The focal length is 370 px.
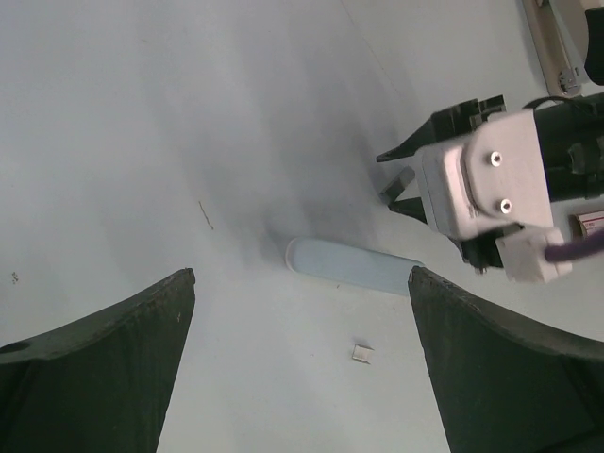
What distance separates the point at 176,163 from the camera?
285 millimetres

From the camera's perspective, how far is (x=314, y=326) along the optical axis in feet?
0.996

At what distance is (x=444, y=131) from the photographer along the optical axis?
218 mm

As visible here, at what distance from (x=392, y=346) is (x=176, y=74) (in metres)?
0.287

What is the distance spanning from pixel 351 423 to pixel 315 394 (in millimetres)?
41

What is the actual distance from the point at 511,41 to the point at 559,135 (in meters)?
0.237

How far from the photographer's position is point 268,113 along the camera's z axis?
11.99 inches

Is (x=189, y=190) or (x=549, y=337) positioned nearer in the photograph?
(x=549, y=337)

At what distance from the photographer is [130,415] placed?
9.5 centimetres

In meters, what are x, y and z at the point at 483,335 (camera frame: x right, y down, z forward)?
(0.043, 0.025, 0.088)

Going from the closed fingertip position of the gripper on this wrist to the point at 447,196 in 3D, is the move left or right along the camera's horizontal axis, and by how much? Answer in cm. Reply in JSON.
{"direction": "right", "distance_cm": 6.4}

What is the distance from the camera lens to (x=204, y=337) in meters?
0.283

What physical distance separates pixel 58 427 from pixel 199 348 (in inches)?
8.76

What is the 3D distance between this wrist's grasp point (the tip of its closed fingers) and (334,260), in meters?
0.121

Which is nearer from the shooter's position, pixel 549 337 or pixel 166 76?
pixel 549 337

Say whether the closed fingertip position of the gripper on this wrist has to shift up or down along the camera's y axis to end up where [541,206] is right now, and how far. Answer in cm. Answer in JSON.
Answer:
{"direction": "up", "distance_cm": 2.8}

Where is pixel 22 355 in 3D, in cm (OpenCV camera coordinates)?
(-5.6, 2.5, 7.2)

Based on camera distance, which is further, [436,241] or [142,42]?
[436,241]

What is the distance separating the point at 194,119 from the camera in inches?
11.43

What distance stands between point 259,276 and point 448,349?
0.665 ft

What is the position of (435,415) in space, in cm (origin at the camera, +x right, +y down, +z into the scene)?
(11.6, 16.5, 32.5)

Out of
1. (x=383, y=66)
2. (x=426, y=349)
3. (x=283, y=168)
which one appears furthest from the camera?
(x=383, y=66)

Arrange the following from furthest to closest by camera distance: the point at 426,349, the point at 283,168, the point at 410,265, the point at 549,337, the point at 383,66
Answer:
the point at 383,66 > the point at 283,168 > the point at 410,265 > the point at 426,349 > the point at 549,337

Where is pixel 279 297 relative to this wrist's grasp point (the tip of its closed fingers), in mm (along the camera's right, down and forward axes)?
(-19, 37, 149)

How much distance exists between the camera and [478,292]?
1.123 ft

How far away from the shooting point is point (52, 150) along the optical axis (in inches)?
10.44

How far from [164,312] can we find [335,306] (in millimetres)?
207
